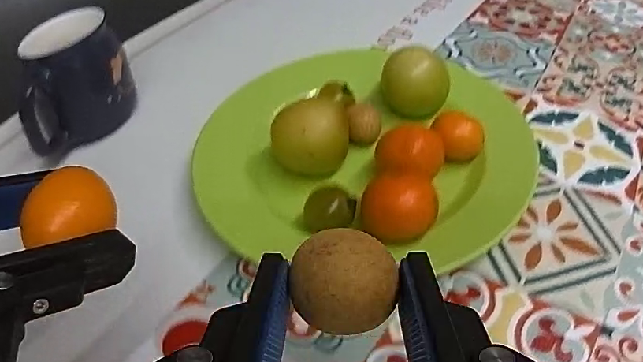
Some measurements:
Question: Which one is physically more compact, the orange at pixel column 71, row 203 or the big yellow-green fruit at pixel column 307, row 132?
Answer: orange

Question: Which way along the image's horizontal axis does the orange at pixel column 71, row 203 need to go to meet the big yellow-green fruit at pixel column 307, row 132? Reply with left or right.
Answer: right

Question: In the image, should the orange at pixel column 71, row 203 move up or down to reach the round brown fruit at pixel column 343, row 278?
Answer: down

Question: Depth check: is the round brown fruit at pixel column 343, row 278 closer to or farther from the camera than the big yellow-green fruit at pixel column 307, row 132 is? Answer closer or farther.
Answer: closer

